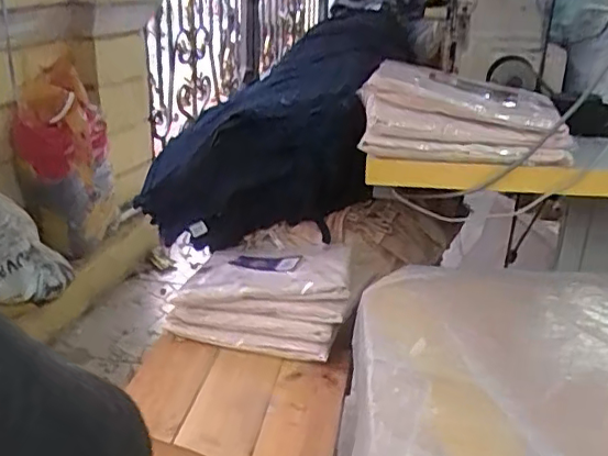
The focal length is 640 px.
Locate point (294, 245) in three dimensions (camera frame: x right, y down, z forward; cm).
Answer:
(-1.7, 3.1, 112.8)

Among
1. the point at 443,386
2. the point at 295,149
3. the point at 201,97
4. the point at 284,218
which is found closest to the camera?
the point at 443,386

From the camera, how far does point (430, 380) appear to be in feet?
1.854

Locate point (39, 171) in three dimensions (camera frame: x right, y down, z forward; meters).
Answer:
(-0.703, -0.149, 1.707)

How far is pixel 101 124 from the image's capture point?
1791mm

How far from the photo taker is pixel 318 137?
3.160 feet

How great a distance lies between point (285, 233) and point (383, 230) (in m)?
0.175

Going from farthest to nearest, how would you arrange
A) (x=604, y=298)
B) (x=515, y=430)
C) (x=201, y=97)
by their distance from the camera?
(x=201, y=97)
(x=604, y=298)
(x=515, y=430)

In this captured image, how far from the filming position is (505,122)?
780mm

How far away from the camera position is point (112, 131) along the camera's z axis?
1.986 metres

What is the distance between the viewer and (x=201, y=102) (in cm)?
281.5

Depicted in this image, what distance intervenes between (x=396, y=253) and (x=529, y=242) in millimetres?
401

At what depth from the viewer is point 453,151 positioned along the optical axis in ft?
2.636

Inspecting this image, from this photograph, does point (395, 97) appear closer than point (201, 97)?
Yes

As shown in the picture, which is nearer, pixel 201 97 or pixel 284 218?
pixel 284 218

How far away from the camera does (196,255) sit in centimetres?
206.0

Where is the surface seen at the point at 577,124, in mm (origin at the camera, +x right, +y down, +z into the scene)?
(374, -141, 870)

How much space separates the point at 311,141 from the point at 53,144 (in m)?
0.983

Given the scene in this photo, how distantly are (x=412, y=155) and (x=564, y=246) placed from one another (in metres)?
0.589

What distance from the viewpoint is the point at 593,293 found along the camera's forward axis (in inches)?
27.85

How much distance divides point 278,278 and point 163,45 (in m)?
1.916

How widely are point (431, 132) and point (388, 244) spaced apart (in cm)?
35.4
